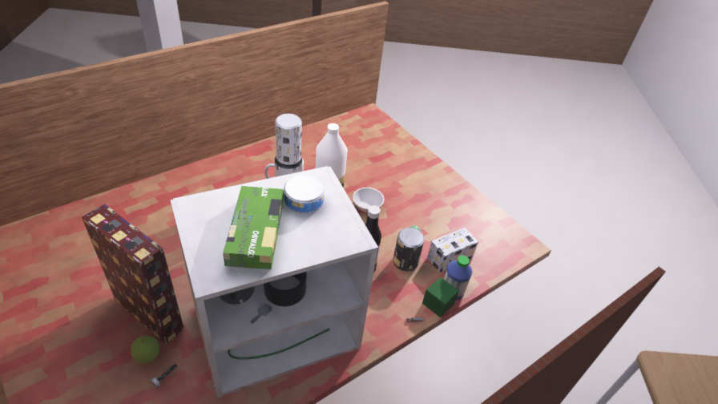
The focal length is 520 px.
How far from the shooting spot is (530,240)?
159.5 centimetres

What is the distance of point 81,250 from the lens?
1413mm

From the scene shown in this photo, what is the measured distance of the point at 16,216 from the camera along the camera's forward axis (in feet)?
4.79

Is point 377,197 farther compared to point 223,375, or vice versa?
point 377,197

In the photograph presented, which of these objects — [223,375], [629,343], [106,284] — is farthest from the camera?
[629,343]

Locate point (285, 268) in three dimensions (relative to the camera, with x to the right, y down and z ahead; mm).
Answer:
(-136, 124, 955)

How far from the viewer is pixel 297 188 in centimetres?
106.3

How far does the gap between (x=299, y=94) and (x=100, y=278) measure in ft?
2.86

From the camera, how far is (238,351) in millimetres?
1225

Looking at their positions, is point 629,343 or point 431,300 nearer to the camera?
point 431,300

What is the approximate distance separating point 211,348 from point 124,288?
327 mm

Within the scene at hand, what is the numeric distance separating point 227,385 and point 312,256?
1.360 ft

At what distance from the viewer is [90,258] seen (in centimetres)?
139.7

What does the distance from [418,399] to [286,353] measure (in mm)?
1143

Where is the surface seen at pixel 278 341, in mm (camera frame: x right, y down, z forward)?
(-196, 340, 1252)

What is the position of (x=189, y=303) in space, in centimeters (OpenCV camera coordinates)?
(-43.5, 26.0, 132.3)

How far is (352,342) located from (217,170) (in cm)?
76.9

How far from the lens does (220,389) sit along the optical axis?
1.14 metres

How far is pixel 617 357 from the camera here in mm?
2415

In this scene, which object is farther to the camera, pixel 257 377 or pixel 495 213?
pixel 495 213

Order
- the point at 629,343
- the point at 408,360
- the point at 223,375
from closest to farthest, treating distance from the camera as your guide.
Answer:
1. the point at 223,375
2. the point at 408,360
3. the point at 629,343

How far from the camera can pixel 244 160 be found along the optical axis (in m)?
1.75

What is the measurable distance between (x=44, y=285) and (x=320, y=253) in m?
0.81
